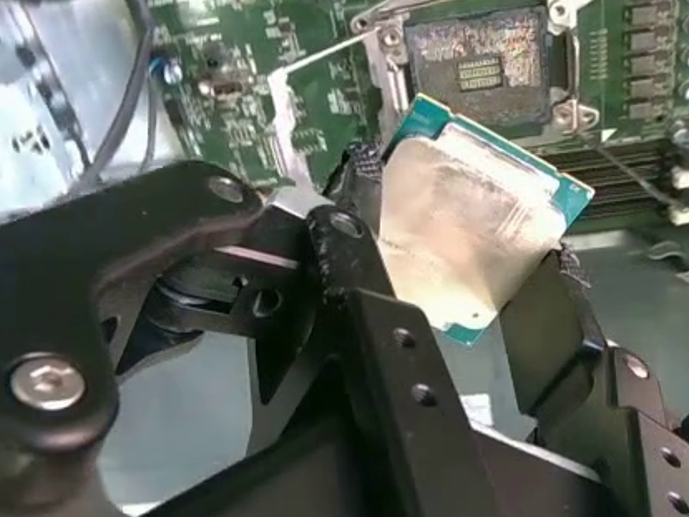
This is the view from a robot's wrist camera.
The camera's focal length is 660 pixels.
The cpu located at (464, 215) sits 14 cm from the camera.
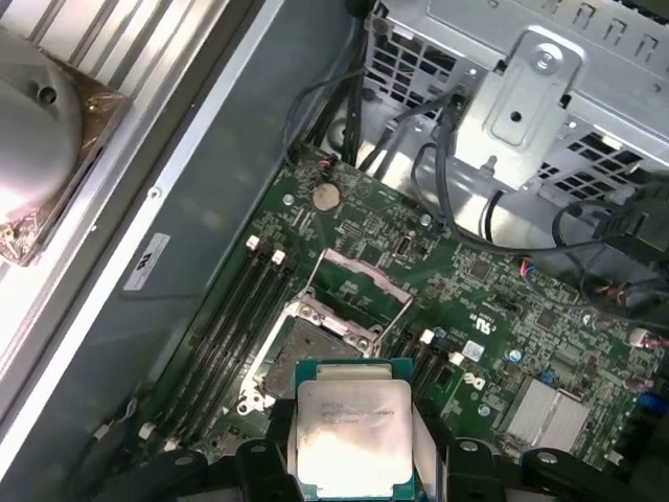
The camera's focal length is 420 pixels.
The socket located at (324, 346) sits 29 cm from the camera.
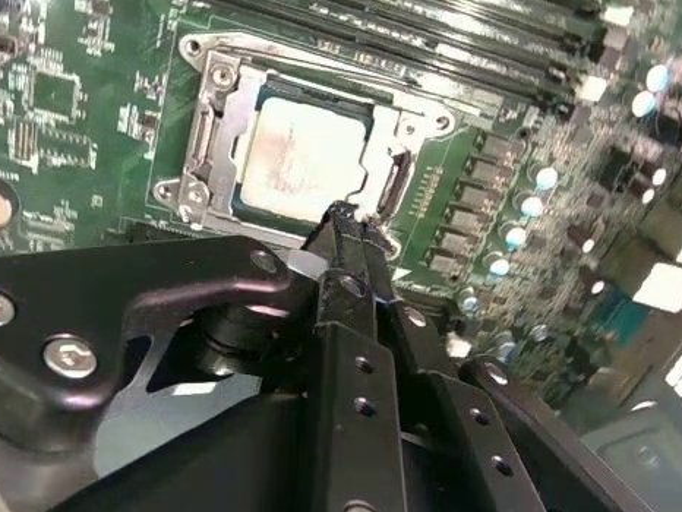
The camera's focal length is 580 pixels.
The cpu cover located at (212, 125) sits 21 cm from the camera.
